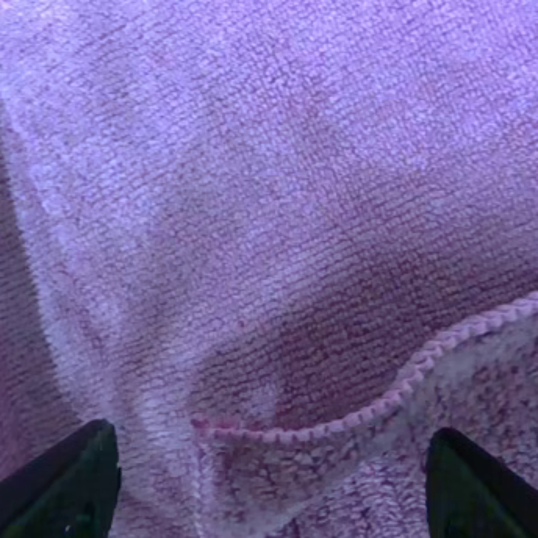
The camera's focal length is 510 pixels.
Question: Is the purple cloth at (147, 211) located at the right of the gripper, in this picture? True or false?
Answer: false

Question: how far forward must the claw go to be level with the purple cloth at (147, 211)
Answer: Close to 0.049 metres.

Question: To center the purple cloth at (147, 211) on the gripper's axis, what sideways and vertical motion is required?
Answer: It's 0.031 metres left and 0.034 metres up.

